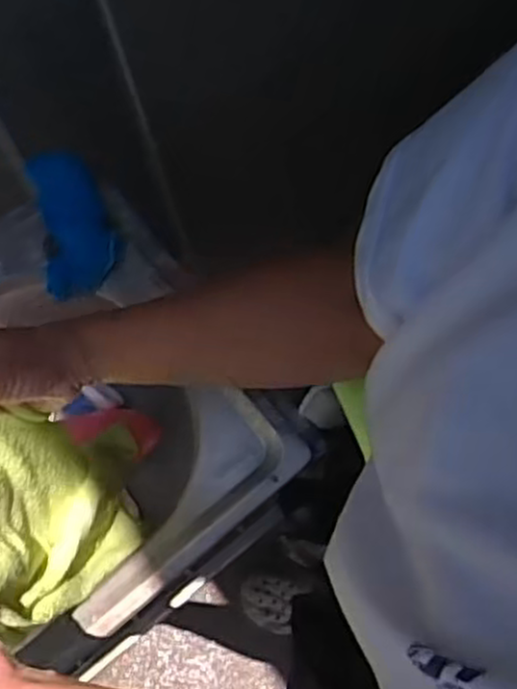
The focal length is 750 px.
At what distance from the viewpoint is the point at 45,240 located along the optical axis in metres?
0.691

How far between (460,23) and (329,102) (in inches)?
6.80

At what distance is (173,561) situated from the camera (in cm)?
60.3

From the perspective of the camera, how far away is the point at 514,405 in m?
0.294

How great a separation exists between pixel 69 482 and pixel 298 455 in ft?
0.613

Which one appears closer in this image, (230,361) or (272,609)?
(230,361)

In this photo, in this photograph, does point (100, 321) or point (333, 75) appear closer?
point (100, 321)

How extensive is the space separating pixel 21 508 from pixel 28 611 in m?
0.070

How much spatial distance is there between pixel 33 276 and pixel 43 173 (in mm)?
101

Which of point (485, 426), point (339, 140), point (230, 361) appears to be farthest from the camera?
point (339, 140)

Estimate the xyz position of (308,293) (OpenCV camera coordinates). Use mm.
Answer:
(30, -31, 455)

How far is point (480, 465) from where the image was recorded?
0.308 m

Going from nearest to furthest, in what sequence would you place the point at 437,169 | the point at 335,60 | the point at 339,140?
the point at 437,169 → the point at 335,60 → the point at 339,140

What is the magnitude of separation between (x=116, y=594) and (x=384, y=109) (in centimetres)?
67.3

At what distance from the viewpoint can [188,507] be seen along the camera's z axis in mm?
617

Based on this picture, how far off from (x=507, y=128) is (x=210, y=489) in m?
0.407

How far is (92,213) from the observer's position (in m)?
0.658

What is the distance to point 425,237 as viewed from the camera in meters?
0.355

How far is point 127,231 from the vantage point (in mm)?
673

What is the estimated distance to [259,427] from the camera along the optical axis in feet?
2.052

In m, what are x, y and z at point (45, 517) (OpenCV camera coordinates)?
(-0.166, 0.135, 0.579)

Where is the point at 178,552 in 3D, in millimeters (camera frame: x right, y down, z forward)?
(-65, 168, 603)

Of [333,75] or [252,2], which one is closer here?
[252,2]
